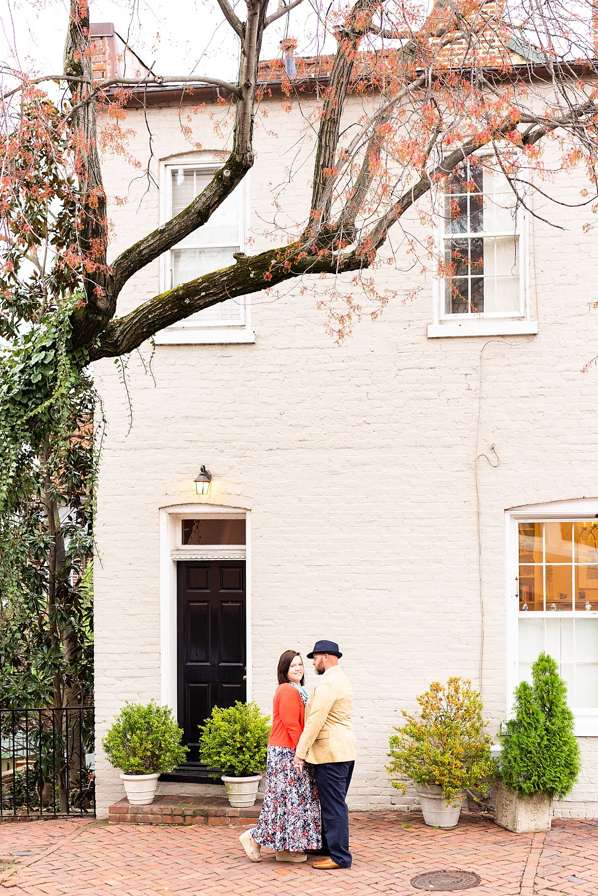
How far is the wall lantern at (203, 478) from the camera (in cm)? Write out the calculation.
Edges: (204, 465), (197, 494)
Real size ≈ 31.2 cm
Apparent size = √((204 − 197)² + (494 − 465)²) = 30 px
Focal length ≈ 940 px
Depth = focal length × real size / apparent size = 940 × 31.2 / 30 = 977.6 cm
